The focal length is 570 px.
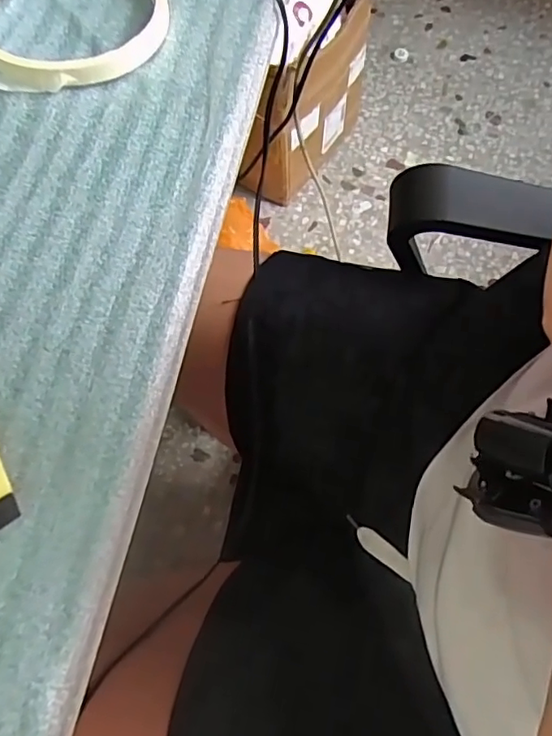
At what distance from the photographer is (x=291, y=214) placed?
106.5 centimetres

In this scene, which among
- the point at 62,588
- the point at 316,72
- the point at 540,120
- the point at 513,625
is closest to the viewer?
the point at 62,588

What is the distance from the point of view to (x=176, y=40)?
244mm

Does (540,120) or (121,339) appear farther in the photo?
(540,120)

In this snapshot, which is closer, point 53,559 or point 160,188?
point 53,559

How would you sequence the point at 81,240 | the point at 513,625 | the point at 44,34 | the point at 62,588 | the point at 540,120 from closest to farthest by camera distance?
the point at 62,588 → the point at 81,240 → the point at 44,34 → the point at 513,625 → the point at 540,120

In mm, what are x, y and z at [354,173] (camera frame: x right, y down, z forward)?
(156, -393, 1089)

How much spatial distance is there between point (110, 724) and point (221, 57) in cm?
37.7

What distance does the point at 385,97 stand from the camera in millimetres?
1145

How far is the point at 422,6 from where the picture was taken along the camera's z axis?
1214mm

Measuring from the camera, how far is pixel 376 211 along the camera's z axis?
41.66 inches

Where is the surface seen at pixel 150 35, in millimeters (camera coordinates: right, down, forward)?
(-56, -148, 237)

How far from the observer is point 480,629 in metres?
0.30

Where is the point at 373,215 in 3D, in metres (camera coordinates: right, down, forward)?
(0.188, -0.298, 1.058)

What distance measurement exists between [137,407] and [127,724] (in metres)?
0.27

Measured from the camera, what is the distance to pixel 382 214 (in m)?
1.06

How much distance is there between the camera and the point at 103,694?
0.38 m

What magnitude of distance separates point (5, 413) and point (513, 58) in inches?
52.55

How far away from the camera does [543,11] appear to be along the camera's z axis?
119.7 centimetres

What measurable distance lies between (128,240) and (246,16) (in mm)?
124

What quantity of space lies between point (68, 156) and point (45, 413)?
0.348 ft

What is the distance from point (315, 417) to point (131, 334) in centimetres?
24.3

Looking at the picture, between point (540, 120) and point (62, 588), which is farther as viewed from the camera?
point (540, 120)
